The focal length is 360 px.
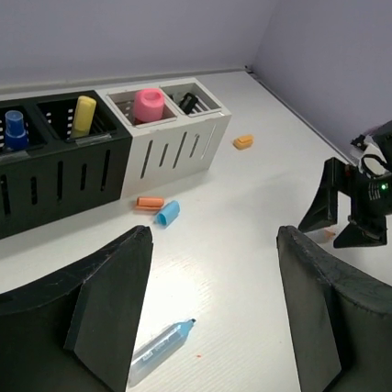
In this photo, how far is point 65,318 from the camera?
0.250ft

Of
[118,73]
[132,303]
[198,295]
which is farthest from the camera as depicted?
[118,73]

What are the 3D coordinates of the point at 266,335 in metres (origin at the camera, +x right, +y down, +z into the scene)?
(0.094, 0.186, 0.473)

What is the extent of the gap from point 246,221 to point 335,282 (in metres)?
0.525

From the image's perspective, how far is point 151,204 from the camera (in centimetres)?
55.6

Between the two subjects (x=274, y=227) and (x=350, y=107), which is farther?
(x=350, y=107)

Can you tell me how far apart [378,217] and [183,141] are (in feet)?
1.015

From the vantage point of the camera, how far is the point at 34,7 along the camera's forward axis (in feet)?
2.059

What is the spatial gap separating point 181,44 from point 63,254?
59.8 centimetres

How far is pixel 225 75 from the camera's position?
94.8cm

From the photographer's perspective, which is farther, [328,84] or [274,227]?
[328,84]

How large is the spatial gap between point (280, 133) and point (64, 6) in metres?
0.501

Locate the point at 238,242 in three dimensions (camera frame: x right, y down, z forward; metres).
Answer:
(0.068, 0.073, 0.569)

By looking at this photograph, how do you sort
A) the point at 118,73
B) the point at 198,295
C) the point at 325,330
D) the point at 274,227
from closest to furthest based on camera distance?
the point at 325,330
the point at 198,295
the point at 274,227
the point at 118,73

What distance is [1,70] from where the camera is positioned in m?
0.676

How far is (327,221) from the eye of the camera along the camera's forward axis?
0.496 m

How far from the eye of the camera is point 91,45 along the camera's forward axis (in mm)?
735

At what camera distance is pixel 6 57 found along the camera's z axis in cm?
66.5

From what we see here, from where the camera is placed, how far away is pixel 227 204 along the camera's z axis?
62.0cm

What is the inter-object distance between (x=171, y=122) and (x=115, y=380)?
44.0 centimetres

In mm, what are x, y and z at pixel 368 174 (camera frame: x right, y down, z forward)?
(255, -33, 509)

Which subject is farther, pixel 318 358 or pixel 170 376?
pixel 170 376

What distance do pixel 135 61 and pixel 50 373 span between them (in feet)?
2.725
